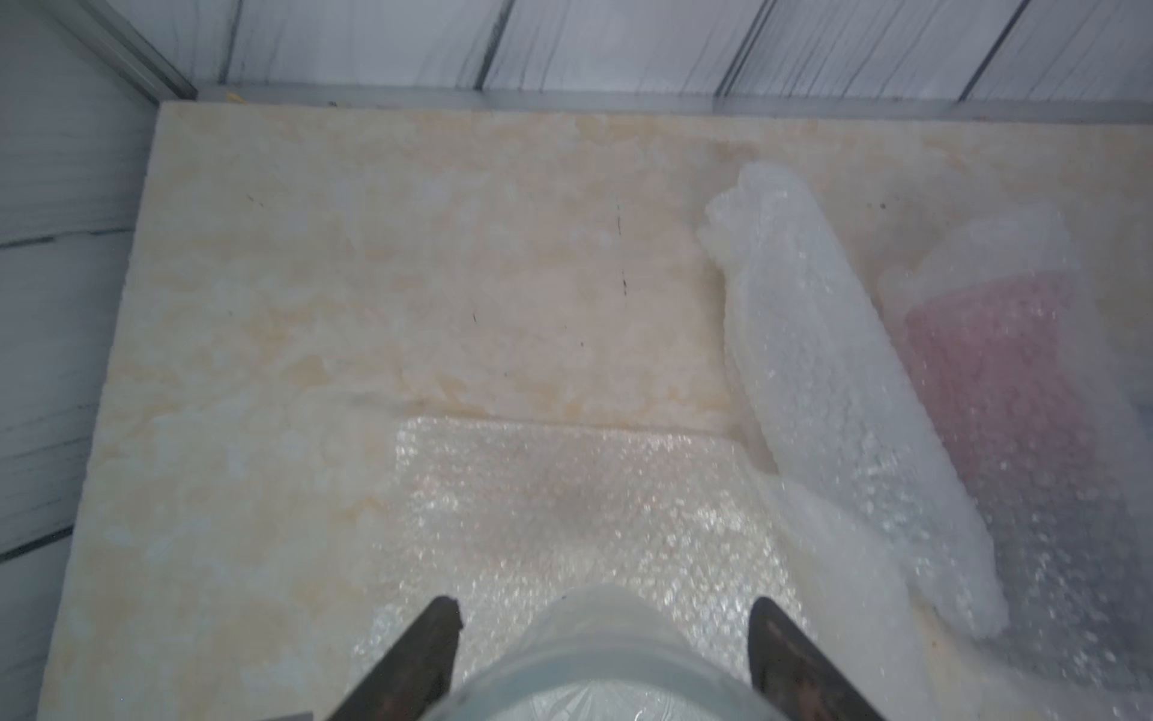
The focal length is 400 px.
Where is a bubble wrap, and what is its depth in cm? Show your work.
Position in the image: (814, 364)
Edge pixels: (771, 450), (909, 379)
Size in the image = sqrt((909 - 771)**2 + (450 - 379)**2) = 155 px
Physical size ~ 8.9 cm
Depth = focal length * physical size / size in the image = 400 * 8.9 / 155 = 23.0 cm
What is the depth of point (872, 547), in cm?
22.9
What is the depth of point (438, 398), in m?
0.311
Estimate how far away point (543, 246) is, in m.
0.339
